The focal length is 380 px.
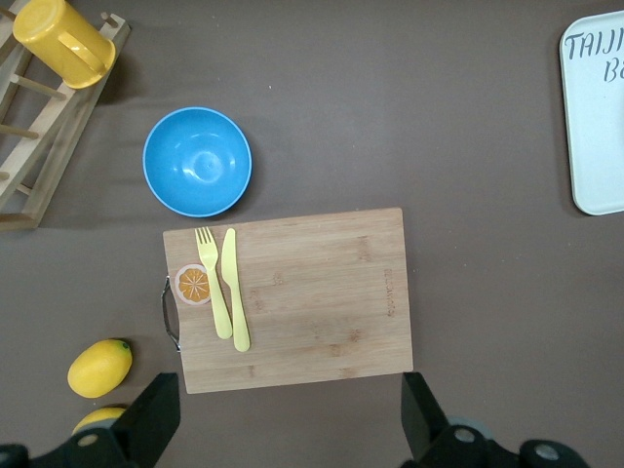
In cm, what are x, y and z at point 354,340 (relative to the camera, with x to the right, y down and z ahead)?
(5.6, 14.6, 53.7)

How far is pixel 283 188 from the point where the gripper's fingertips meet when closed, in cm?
38.4

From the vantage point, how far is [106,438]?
0.105 metres

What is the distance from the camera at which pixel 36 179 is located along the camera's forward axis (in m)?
0.509

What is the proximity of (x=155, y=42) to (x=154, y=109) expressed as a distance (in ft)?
0.287

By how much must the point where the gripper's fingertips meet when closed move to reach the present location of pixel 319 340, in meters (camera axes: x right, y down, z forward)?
(0.016, 0.083, 0.372)

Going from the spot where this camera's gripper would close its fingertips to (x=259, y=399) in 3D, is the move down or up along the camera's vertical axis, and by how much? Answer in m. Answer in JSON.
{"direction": "down", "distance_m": 0.175}

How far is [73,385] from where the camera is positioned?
491mm

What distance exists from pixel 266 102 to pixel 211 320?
1.016 ft

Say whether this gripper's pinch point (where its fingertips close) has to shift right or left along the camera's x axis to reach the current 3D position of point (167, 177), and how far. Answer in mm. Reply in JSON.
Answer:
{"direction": "left", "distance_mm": 181}

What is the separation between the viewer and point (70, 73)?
0.425 meters

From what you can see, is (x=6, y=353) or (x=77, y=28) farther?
(x=6, y=353)

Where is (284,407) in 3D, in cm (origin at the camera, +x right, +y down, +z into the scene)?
(-4.6, 25.0, 55.7)

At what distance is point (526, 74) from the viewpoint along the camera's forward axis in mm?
513

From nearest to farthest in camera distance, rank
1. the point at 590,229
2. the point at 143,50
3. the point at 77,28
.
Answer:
the point at 77,28 < the point at 143,50 < the point at 590,229

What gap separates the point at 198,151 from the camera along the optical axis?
50.1cm

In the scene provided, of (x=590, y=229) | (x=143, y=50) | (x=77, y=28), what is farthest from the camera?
(x=590, y=229)

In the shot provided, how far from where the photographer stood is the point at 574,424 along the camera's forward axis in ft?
1.867

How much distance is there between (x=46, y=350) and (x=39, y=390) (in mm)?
62

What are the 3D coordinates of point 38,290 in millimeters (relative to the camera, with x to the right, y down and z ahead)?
(-393, 74, 532)

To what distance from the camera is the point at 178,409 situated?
149 millimetres

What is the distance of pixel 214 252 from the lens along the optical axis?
20.22 inches

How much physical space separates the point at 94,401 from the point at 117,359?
0.352 feet

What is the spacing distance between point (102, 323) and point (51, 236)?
0.141 metres

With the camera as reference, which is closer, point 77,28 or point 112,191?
point 77,28

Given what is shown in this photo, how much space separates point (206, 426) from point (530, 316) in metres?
0.506

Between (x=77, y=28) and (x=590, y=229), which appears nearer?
(x=77, y=28)
